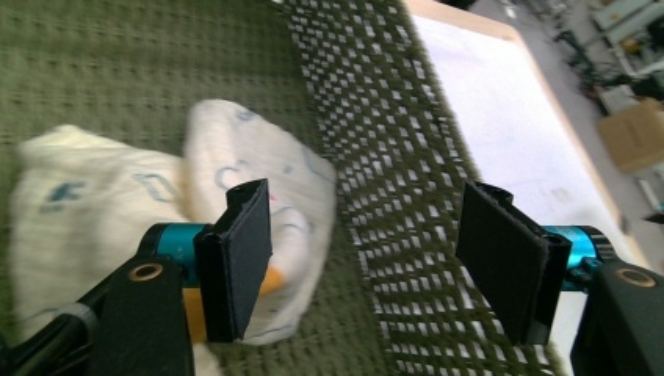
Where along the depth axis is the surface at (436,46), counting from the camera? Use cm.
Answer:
46.8
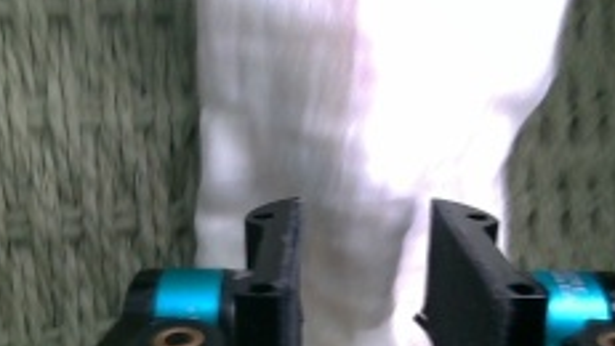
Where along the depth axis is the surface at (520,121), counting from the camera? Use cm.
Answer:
14.5
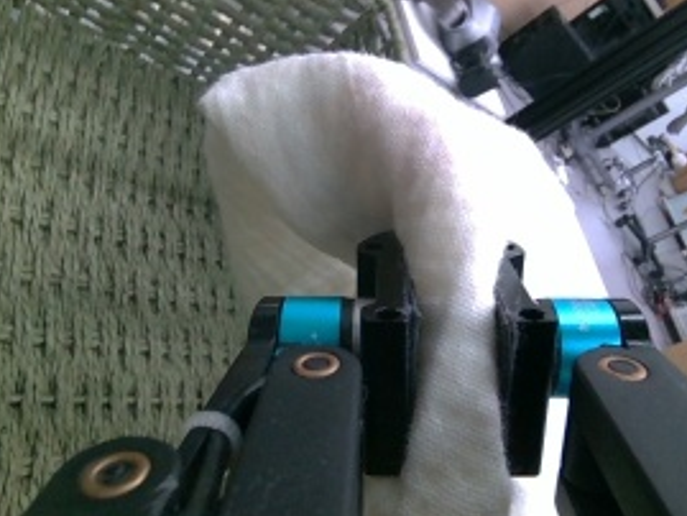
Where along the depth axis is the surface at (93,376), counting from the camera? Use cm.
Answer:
22.0
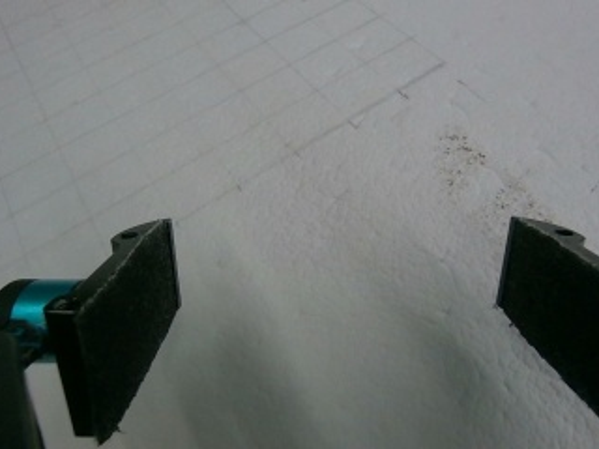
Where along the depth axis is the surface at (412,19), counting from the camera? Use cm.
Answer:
17.6
